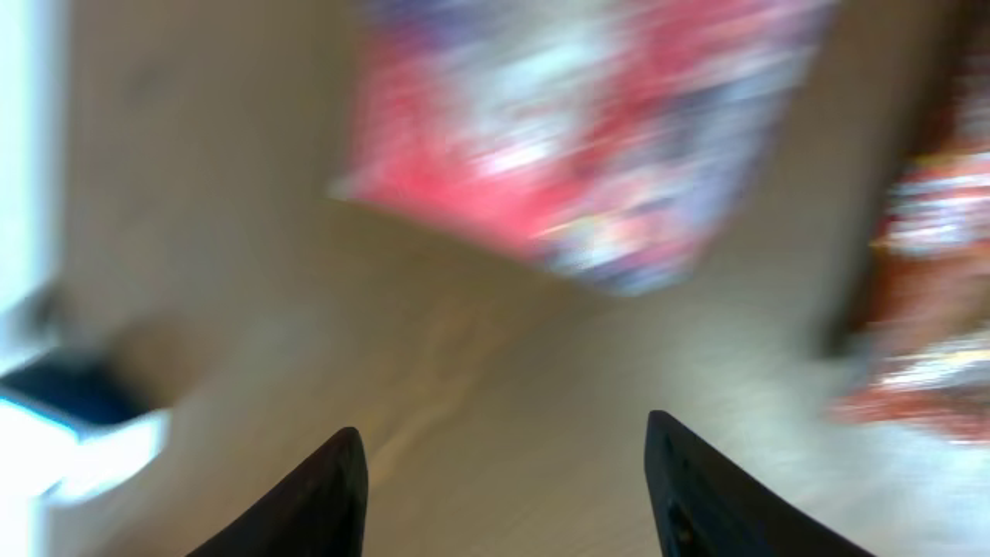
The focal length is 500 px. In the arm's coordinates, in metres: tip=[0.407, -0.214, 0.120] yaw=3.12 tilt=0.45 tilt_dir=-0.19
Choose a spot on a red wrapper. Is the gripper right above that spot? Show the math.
Red wrapper: at (936, 294)
Going straight down, the gripper lands at: (627, 263)
Error right in the image ≈ 0.100 m
Error up in the image ≈ 0.003 m
Image right, in the arm's axes = (cos(yaw), sin(yaw)) = (cos(3.12), sin(3.12)) = (-1.000, 0.022)
Image up, in the arm's axes = (-sin(yaw), cos(yaw)) = (-0.022, -1.000)
Move = error right × image right + error up × image up = 0.100 × (-1.000, 0.022) + 0.003 × (-0.022, -1.000) = (-0.100, -0.001) m
Target = tip + move = (0.407, -0.214) + (-0.100, -0.001) = (0.307, -0.215) m
Length of the move = √((-0.100)² + (-0.001)²) = 0.100 m
Lined up (within 0.02 m)? 0.100 ≥ 0.02, so no
